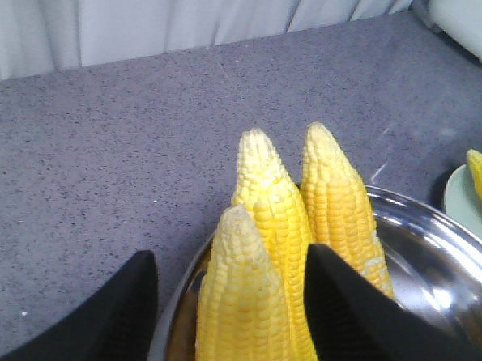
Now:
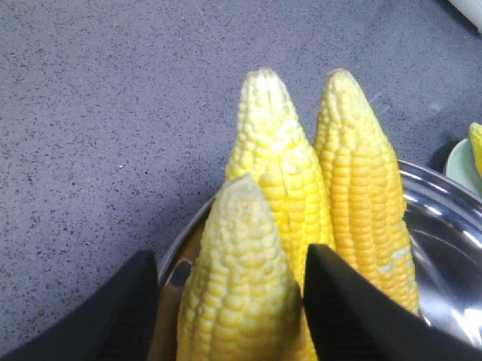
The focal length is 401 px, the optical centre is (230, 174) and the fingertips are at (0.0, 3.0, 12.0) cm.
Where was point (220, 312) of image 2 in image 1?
[223, 296]
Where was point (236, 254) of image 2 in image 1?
[233, 256]
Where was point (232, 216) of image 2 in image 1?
[229, 231]
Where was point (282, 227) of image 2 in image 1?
[271, 240]
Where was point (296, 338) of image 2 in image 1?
[278, 313]
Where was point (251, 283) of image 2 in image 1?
[243, 276]
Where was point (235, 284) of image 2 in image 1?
[232, 276]
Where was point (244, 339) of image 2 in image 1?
[239, 313]
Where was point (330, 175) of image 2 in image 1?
[313, 202]
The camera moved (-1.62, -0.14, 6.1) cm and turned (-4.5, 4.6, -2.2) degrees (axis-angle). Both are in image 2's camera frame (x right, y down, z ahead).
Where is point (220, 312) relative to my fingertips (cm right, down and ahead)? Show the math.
Same point in image 1: (223, 296)
Lens distortion: small
With the camera's turn undone = (223, 296) rotated by (4.5, -4.6, 2.2) degrees = (187, 262)
Shift in y = 262 - 312 = -50 px
Pixels from centre = 262 - 174 = 88 px
Depth = (focal length * move down - pixels from centre * move ahead) / shift = (401 * (-0.14) - 88 * 6.1) / (-50) = (-56.14 - 536.8) / (-50) = -592.94 / (-50) = 11.9 cm
Right of the camera = (x - centre x) * depth / focal length = (220 - 230) * 11.9 / 401 = -0.3 cm
Down from the camera = (y - centre y) * depth / focal length = (312 - 174) * 11.9 / 401 = 4.1 cm
From the fingertips = (right, down, depth) - fingertips = (-0.3, 4.1, 11.9) - (0.0, 3.0, 12.0) = (-0.3, 1.1, -0.1) cm
Between the fingers? yes
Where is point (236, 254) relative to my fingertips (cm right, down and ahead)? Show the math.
Same point in image 1: (233, 256)
Lens distortion: small
With the camera's turn undone = (233, 256) rotated by (4.5, -4.6, 2.2) degrees = (198, 223)
Shift in x = 198 - 236 = -38 px
Pixels from centre = 198 - 230 = -32 px
Depth = (focal length * move right - pixels from centre * move ahead) / shift = (401 * (-1.62) - (-32) * 6.1) / (-38) = (-649.62 - (-195.2)) / (-38) = -454.42 / (-38) = 12.0 cm
Right of the camera = (x - centre x) * depth / focal length = (236 - 230) * 12.0 / 401 = 0.2 cm
Down from the camera = (y - centre y) * depth / focal length = (254 - 174) * 12.0 / 401 = 2.4 cm
From the fingertips = (right, down, depth) - fingertips = (0.2, 2.4, 12.0) - (0.0, 3.0, 12.0) = (0.2, -0.6, 0.0) cm
Between the fingers? yes
